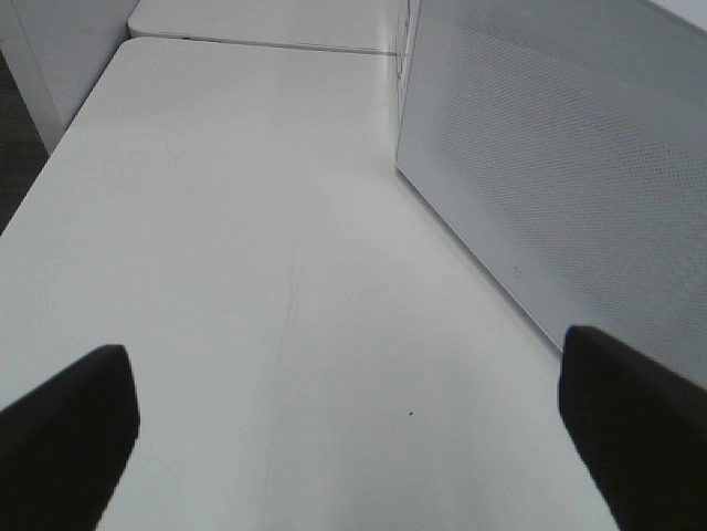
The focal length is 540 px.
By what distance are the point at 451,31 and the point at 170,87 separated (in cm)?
36.5

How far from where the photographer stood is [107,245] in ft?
1.555

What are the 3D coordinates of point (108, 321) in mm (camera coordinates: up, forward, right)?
(-61, 421, -186)

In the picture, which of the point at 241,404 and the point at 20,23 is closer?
the point at 241,404

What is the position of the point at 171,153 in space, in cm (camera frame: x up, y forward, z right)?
(9.0, 56.1, -18.4)

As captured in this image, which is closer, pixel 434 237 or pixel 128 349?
pixel 128 349

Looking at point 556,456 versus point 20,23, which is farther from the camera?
point 20,23

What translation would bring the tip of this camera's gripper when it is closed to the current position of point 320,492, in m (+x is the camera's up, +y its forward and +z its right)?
(-0.125, 0.222, -0.019)

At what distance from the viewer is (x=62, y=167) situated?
21.26 inches

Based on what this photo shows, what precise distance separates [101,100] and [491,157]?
448 mm

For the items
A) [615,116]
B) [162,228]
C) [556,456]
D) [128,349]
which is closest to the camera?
[615,116]

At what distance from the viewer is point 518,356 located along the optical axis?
0.415 meters

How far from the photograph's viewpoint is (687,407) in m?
0.084

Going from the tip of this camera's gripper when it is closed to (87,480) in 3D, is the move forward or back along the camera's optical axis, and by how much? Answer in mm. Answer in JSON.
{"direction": "back", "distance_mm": 20}

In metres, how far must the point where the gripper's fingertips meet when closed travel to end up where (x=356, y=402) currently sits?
0.276

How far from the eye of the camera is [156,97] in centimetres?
62.7

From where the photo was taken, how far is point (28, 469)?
0.083m

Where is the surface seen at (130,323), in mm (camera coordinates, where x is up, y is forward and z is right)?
(-63, 420, -169)

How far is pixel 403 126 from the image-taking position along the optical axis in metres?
0.518

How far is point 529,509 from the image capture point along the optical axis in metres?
0.342

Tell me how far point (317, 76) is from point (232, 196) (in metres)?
0.230

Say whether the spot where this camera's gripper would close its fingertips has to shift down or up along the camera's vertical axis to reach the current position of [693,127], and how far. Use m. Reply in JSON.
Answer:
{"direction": "up", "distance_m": 0.088}

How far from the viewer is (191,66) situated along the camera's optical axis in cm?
67.3

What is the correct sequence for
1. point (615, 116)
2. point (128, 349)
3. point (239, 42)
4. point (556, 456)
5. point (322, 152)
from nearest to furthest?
1. point (615, 116)
2. point (556, 456)
3. point (128, 349)
4. point (322, 152)
5. point (239, 42)

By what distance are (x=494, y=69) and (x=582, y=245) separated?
0.136 m

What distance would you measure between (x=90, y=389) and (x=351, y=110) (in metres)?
0.557

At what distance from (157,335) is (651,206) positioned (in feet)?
1.128
